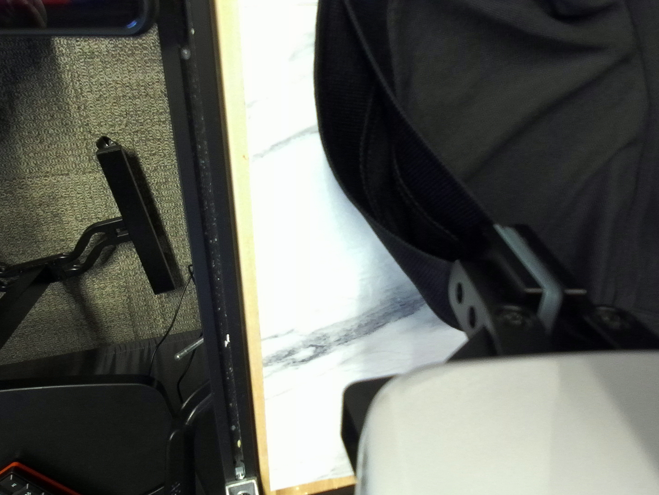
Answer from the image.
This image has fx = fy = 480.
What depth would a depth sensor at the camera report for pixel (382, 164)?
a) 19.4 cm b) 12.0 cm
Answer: a) 19.4 cm
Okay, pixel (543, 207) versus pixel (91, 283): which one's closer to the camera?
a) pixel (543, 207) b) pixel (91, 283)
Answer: a) pixel (543, 207)
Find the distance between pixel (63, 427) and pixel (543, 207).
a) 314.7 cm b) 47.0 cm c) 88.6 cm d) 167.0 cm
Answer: b) 47.0 cm
